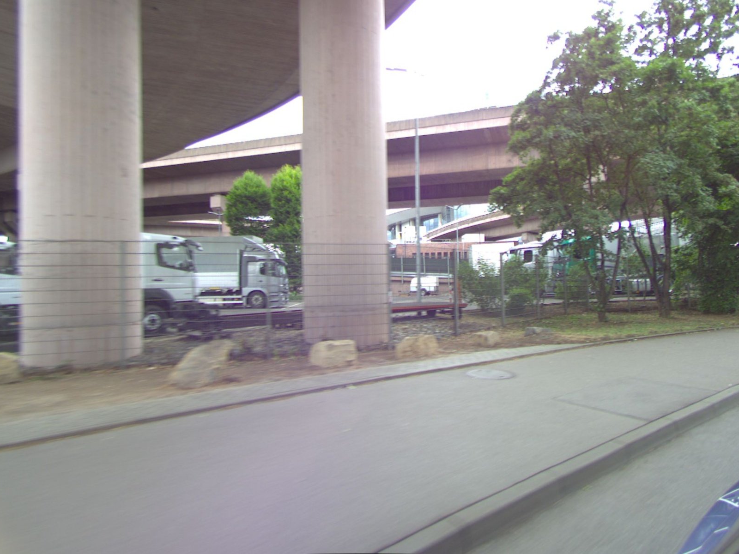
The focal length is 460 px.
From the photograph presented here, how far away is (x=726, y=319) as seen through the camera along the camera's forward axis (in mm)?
13741

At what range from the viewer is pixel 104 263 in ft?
27.3

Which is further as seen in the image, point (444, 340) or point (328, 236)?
point (444, 340)

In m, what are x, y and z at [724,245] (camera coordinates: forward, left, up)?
(16.56, -12.76, 1.10)

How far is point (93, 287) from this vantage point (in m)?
8.17

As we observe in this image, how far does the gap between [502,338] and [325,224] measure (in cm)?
462

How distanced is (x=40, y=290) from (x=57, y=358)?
117 centimetres

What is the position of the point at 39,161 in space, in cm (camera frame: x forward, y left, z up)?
(801, 581, 195)

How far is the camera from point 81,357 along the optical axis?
8.04m

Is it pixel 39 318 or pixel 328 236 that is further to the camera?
pixel 328 236

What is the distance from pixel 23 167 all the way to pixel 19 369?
3.44 meters

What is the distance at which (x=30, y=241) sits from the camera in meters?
7.90

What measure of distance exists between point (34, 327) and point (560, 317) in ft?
45.5

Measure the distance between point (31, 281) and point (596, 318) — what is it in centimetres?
1458

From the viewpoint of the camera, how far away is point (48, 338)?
792cm

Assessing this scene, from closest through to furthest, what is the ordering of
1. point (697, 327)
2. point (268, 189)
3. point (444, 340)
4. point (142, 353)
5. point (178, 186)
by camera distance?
point (142, 353) < point (444, 340) < point (697, 327) < point (268, 189) < point (178, 186)

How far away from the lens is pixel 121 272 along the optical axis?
27.9 ft

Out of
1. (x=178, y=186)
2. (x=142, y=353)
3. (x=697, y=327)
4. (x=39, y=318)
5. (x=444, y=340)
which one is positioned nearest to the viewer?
(x=39, y=318)

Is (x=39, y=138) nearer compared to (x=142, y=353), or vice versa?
(x=39, y=138)

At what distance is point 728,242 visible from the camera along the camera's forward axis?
1748 cm

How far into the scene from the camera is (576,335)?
982cm

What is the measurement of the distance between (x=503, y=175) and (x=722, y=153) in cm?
620

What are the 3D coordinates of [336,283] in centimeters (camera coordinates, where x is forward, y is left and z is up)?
(966, 69, -13)
